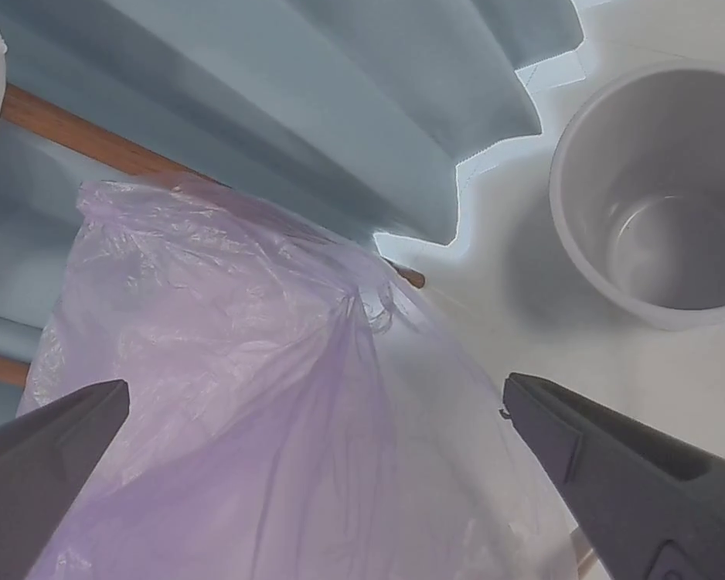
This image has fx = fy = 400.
The point at 566,217 has a depth from the camera of 13 inches.
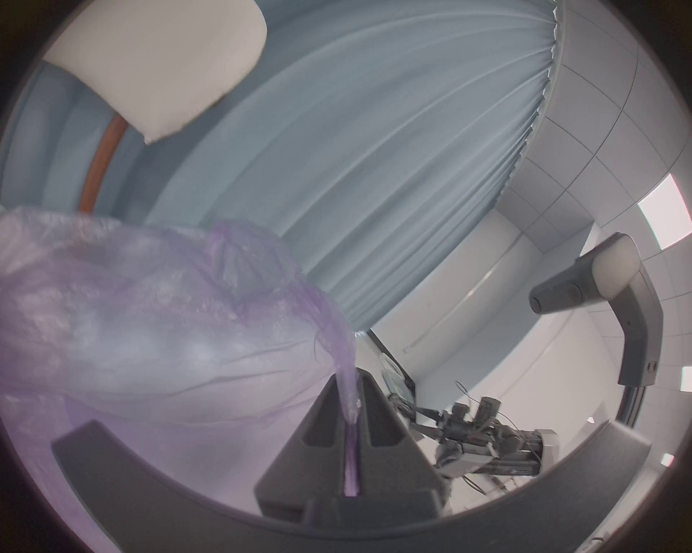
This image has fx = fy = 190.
The point at 352,252 has a depth from the camera of 27 inches.
